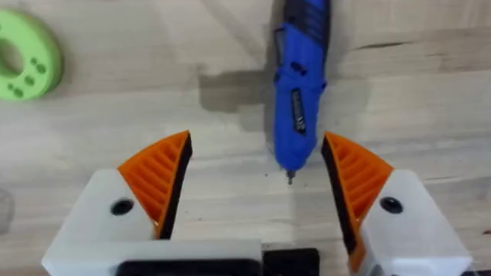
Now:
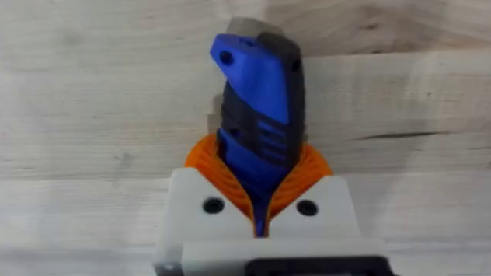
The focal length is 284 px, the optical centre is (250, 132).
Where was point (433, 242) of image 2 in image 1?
[410, 142]
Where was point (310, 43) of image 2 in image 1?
out of view
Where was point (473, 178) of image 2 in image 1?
[430, 81]
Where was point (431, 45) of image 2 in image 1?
out of view
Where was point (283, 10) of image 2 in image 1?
out of view
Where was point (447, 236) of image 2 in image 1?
[419, 136]
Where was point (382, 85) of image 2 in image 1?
[367, 7]
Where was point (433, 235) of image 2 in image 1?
[409, 135]
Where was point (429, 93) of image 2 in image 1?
[395, 13]
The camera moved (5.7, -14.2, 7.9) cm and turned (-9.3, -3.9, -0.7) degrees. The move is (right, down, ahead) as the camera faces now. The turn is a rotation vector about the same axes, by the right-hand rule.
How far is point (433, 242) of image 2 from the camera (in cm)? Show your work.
Match in image 1: (410, 142)
Lens distortion: small
Corrected for the turn = (410, 142) rotated by (9.3, 3.9, 0.7) degrees = (438, 97)
Disparity in y = 97 - 242 = -145 px
Pixels from centre = 97 - 132 = -35 px
Depth = (focal length * move down - pixels from centre * move ahead) / disparity = (284 * (-14.2) - (-35) * 7.9) / (-145) = (-4032.8 - (-276.5)) / (-145) = -3756.3 / (-145) = 25.9 cm
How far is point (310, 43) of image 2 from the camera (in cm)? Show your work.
Match in image 1: out of view, so can't triangulate
Depth ~ 16.7 cm
